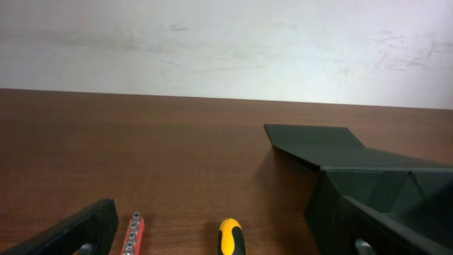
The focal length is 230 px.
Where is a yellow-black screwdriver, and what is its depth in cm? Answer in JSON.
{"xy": [231, 241], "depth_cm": 23.5}
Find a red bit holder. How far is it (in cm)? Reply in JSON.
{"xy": [132, 240], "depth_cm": 24.2}
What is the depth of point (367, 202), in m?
0.306
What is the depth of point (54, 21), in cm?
50.1
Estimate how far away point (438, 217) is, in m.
0.317
